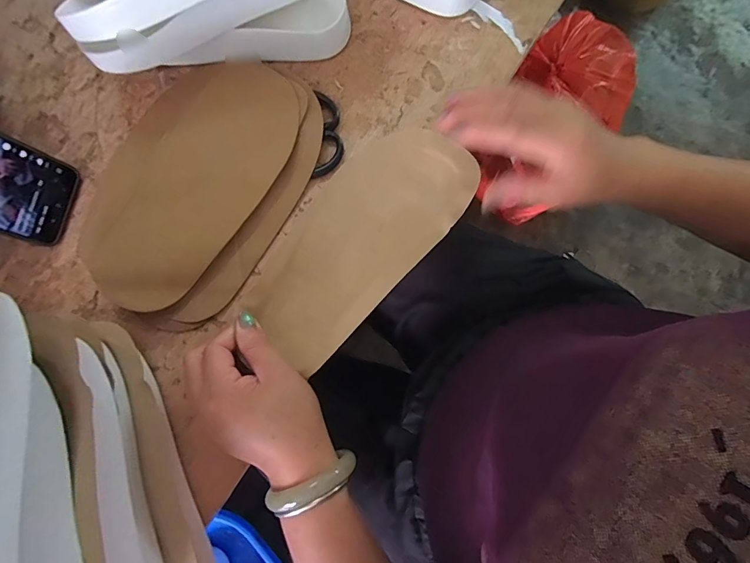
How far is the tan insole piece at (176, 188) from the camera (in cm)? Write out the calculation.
Endpoints: (271, 68), (100, 290)
Real size ≈ 25.4 cm
Size in the image = √((271 - 100)² + (290 - 68)²) = 280 px
Focal length ≈ 410 px
Distance = focal length · real size / size in the image = 410 · 25.4 / 280 = 37.2 cm
